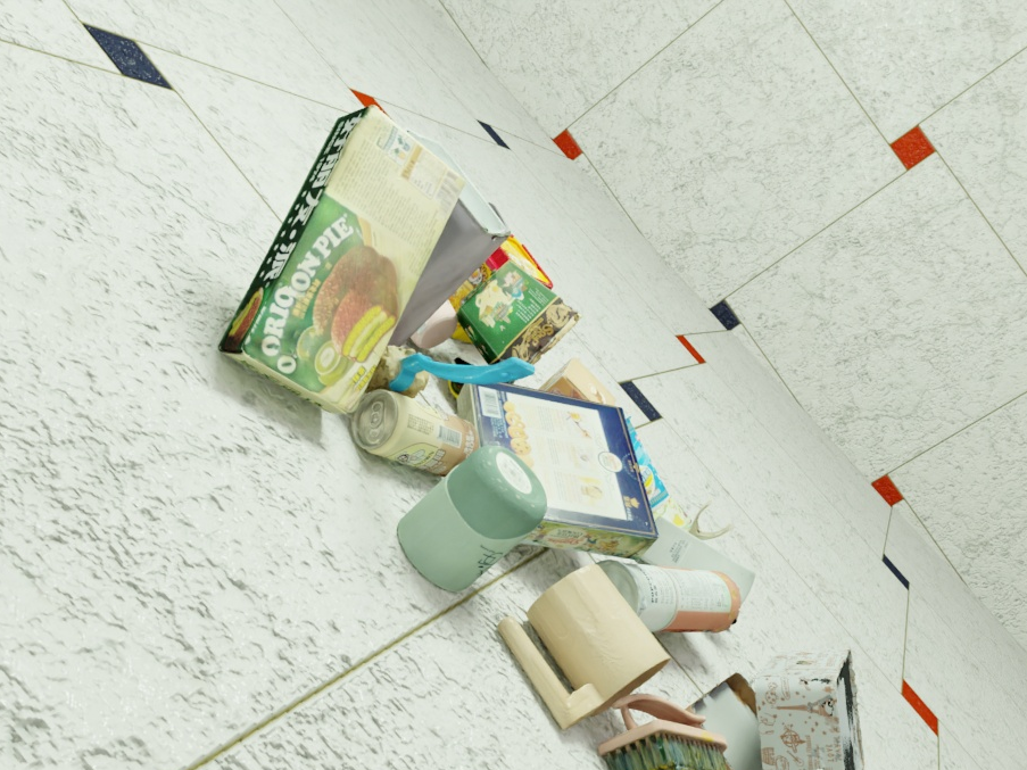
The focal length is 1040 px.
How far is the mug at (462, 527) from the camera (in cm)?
88.2
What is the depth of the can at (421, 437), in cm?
95.3
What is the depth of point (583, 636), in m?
0.85
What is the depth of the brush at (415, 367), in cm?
89.8
